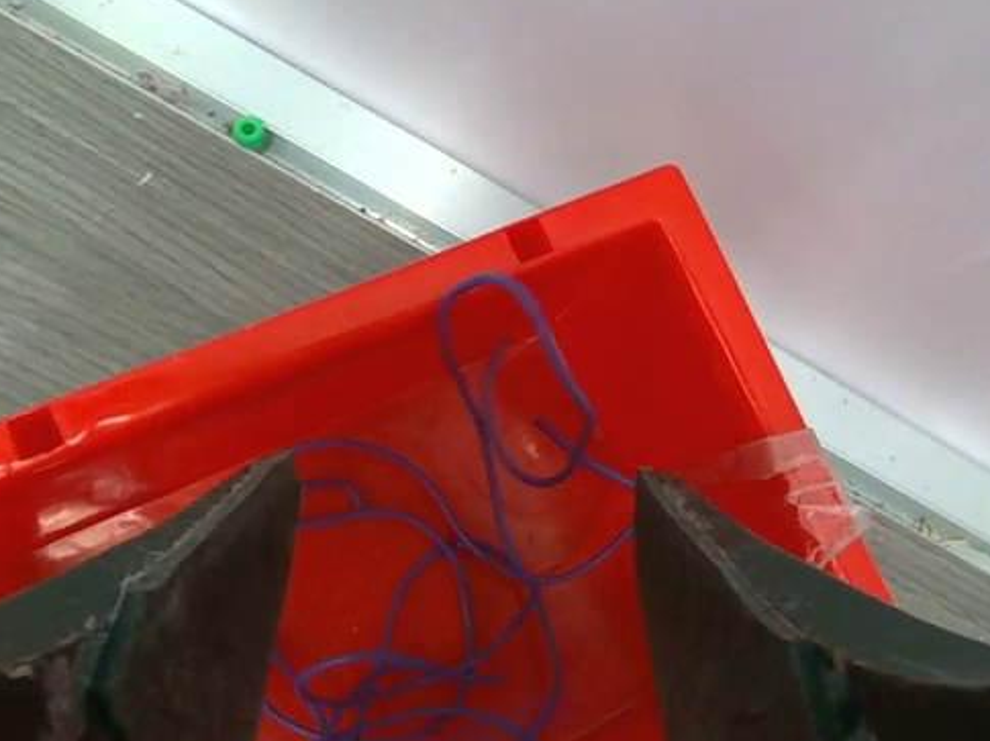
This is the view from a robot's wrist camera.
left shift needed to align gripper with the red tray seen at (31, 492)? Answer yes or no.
Yes
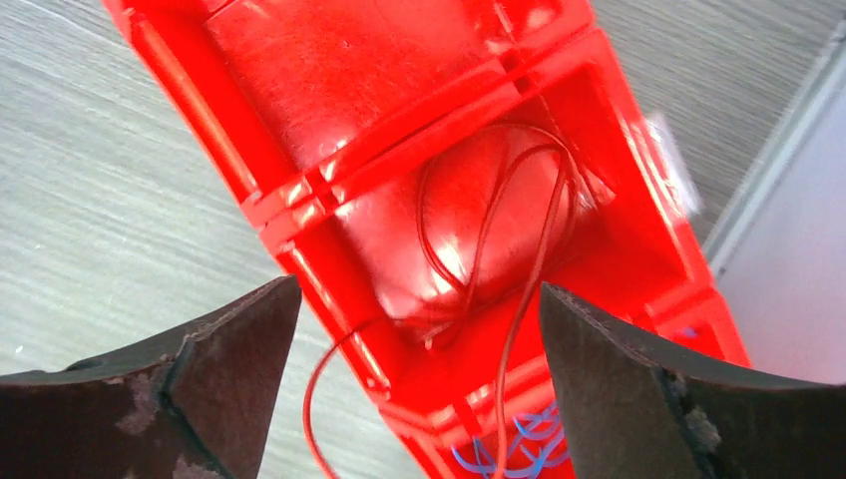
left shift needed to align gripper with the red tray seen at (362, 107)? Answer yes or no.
Yes
